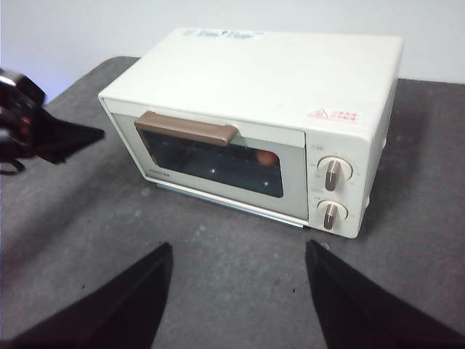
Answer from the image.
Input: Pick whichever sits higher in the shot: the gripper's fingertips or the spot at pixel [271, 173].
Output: the spot at pixel [271, 173]
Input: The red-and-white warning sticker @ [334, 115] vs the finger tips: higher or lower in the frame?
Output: higher
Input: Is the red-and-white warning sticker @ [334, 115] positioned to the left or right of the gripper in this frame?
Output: right
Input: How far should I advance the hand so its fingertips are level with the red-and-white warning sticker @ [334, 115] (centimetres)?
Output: approx. 23 cm
